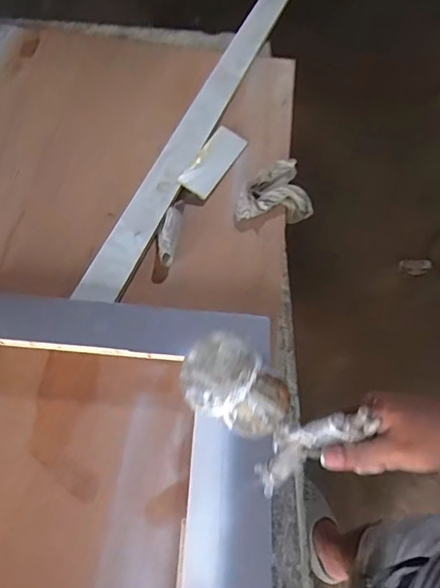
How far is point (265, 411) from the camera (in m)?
0.469
